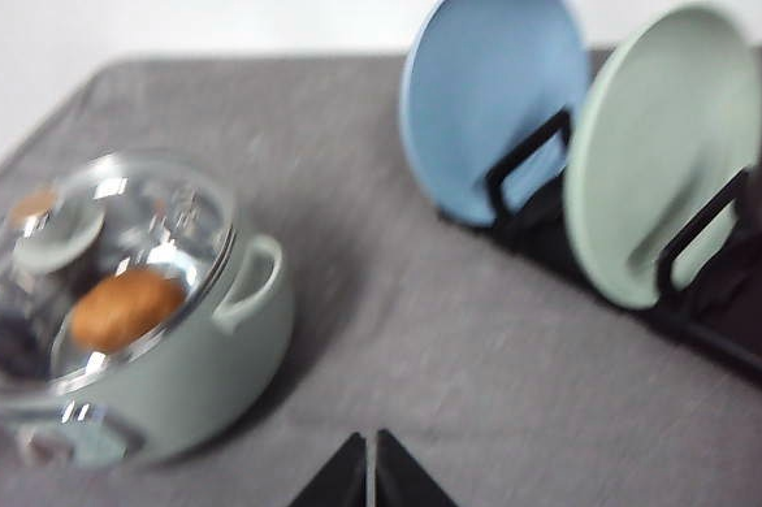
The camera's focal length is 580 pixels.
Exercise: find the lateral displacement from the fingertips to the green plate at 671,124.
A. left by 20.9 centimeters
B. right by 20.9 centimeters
B. right by 20.9 centimeters
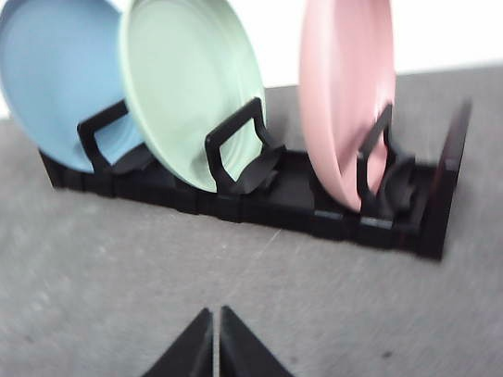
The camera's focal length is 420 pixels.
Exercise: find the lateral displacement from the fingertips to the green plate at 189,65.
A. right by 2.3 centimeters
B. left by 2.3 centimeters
B. left by 2.3 centimeters
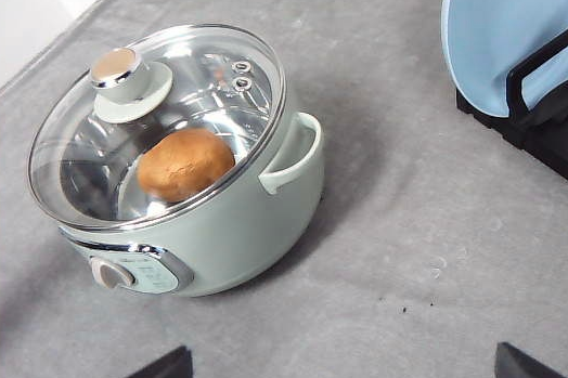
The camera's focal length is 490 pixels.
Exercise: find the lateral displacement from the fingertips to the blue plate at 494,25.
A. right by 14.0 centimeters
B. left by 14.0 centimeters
A. right by 14.0 centimeters
